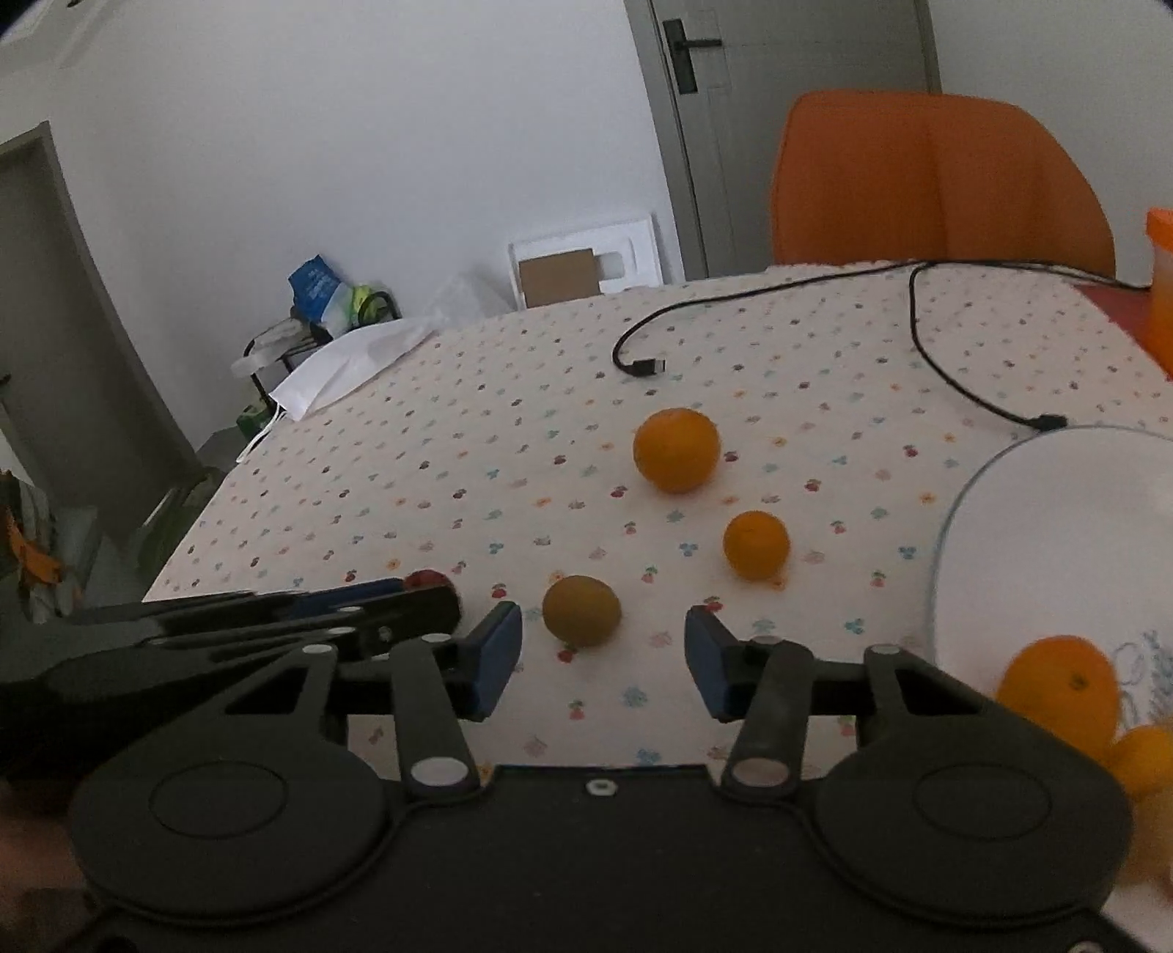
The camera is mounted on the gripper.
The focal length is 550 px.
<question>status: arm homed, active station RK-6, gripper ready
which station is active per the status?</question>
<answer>The active station is RK-6.</answer>
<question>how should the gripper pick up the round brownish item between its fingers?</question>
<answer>Gently, with a light, even squeeze.</answer>
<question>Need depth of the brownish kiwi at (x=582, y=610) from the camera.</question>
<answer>~18.4 cm</answer>
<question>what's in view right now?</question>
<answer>A black gripper is over a table with a patterned cloth, with round orange and brownish fruit, a white plate and black cables on it, and an orange chair behind.</answer>
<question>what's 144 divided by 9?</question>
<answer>16</answer>
